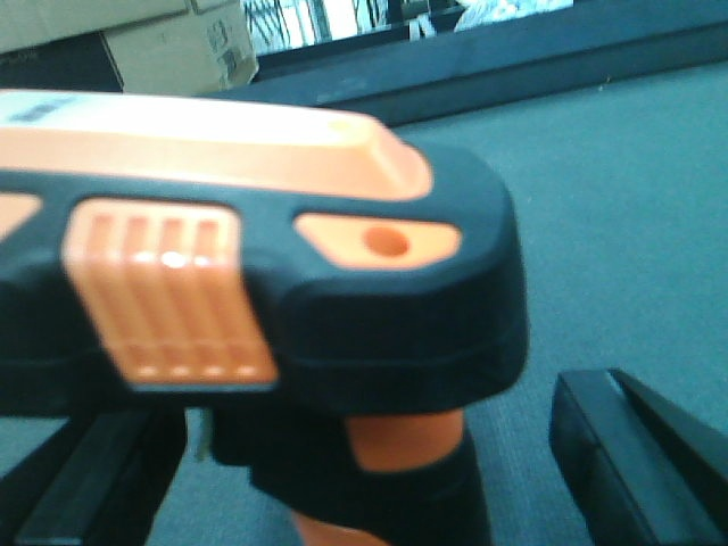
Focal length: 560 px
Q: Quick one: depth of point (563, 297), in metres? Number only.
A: 0.303
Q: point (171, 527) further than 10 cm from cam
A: Yes
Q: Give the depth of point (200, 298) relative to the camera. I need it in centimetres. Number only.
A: 6.2
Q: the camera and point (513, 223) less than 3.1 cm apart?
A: No
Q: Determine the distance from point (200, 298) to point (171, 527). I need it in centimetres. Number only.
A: 20.4
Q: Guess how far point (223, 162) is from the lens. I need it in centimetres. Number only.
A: 7.0
